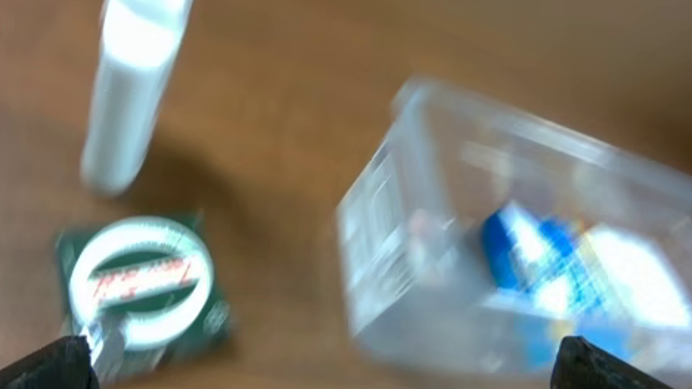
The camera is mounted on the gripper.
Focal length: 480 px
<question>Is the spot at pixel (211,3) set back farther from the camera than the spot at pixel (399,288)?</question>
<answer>yes</answer>
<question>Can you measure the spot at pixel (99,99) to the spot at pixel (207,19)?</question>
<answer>20.5 centimetres</answer>
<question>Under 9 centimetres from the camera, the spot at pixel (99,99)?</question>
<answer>no</answer>
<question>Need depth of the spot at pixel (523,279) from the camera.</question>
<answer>31.8 centimetres</answer>
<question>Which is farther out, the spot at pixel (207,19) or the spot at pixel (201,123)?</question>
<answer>the spot at pixel (207,19)</answer>
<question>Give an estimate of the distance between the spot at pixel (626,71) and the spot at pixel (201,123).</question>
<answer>68.7 centimetres</answer>
